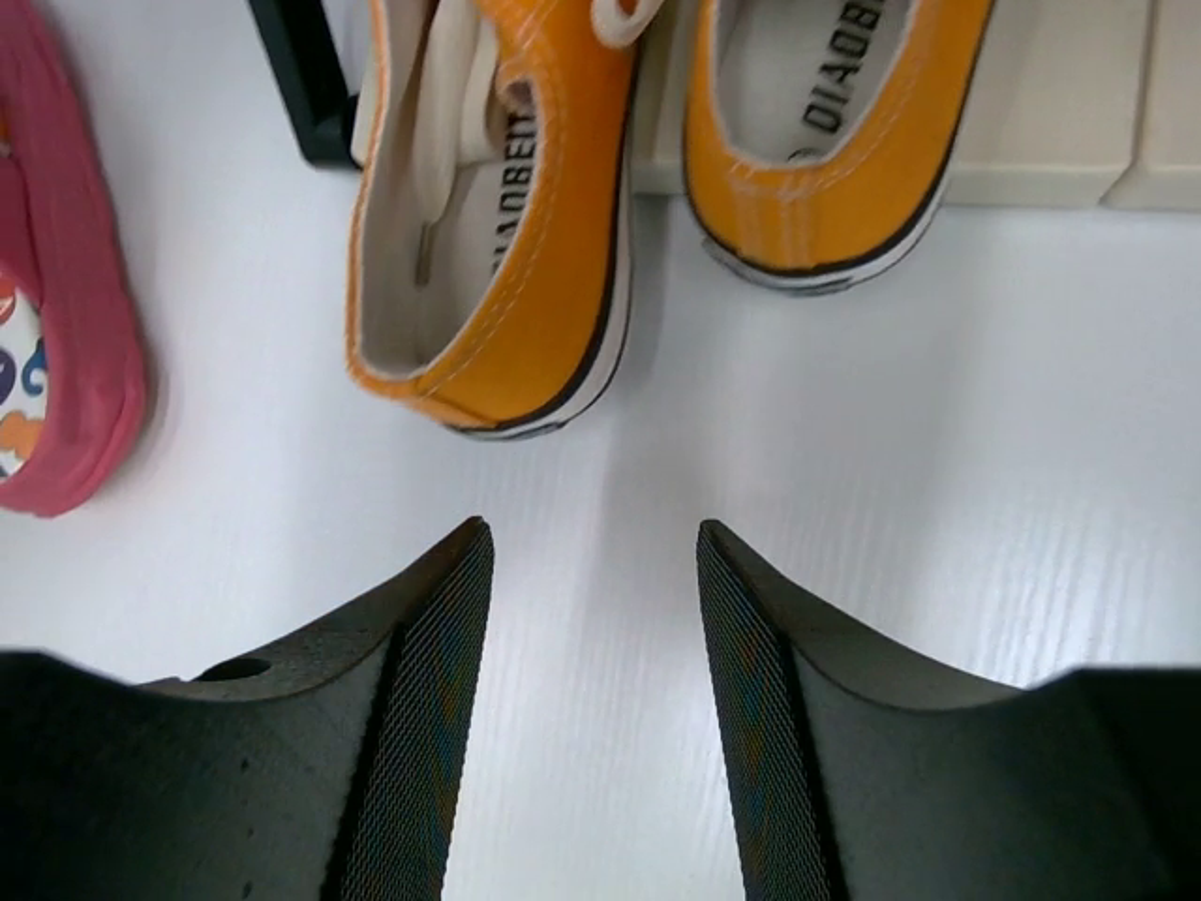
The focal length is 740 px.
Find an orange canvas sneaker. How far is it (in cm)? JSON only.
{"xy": [490, 229], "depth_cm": 20.6}
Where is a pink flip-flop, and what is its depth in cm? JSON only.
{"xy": [72, 370], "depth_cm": 26.9}
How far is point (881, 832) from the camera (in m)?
0.059
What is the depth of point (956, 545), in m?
0.217
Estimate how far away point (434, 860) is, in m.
0.103
